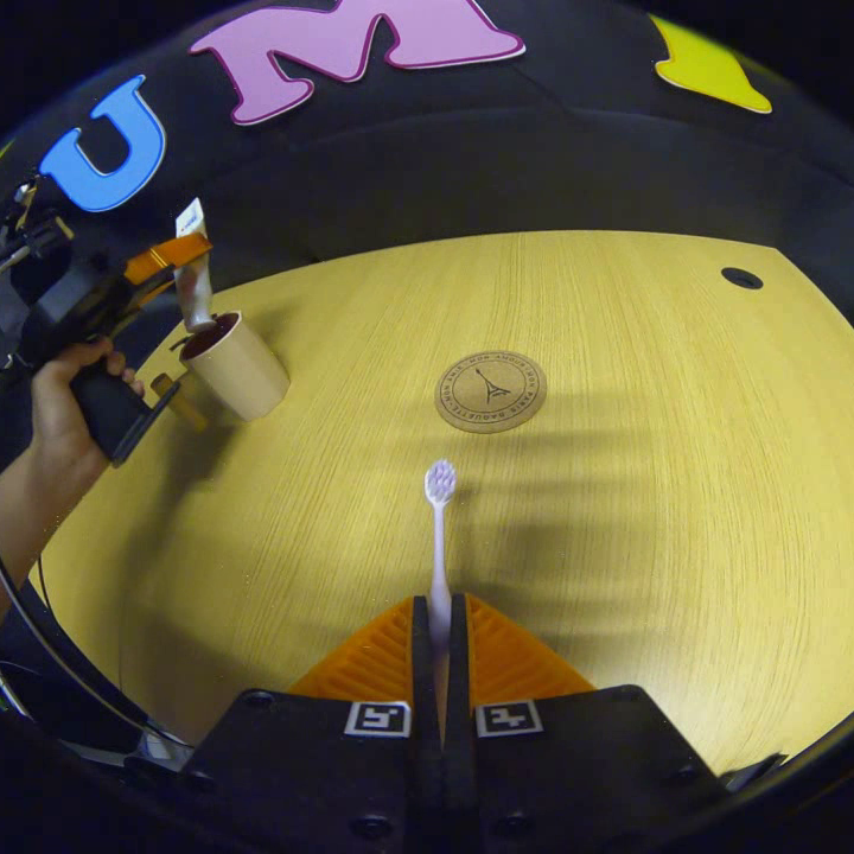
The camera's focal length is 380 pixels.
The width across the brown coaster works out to 91 mm.
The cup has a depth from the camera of 313 mm.
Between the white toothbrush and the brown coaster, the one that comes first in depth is the white toothbrush.
